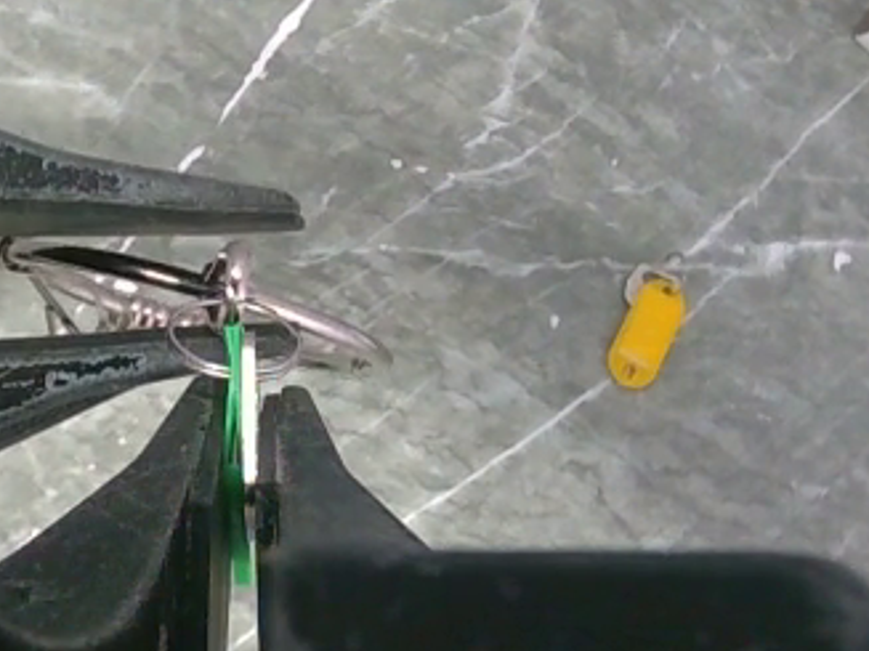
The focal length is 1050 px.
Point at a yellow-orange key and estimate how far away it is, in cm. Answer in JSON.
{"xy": [652, 325], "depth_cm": 44.1}
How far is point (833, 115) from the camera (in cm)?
47.3
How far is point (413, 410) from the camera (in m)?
0.42
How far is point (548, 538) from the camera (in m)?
0.43
